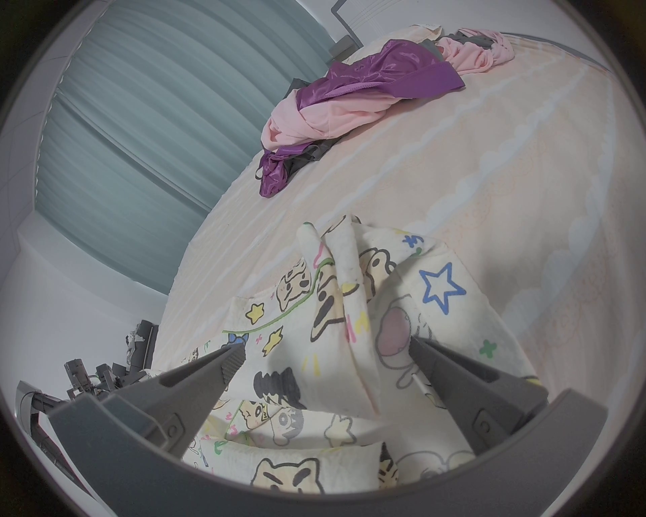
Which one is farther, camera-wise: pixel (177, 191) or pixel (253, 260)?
pixel (177, 191)
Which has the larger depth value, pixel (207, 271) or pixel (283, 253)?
pixel (207, 271)
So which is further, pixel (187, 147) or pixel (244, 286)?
pixel (187, 147)
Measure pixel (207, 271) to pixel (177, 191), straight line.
~56.0 inches
